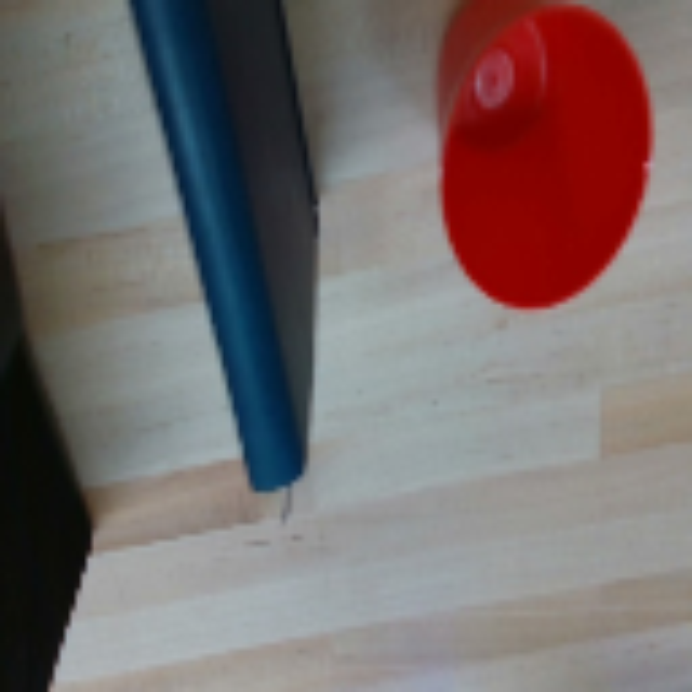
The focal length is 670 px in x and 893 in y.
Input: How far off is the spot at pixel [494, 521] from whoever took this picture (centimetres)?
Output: Roughly 40.3 cm.
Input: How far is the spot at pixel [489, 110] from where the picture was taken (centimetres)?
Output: Roughly 32.2 cm.
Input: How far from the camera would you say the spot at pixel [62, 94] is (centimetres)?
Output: Roughly 28.6 cm.
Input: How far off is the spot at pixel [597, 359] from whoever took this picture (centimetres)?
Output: Roughly 36.7 cm.
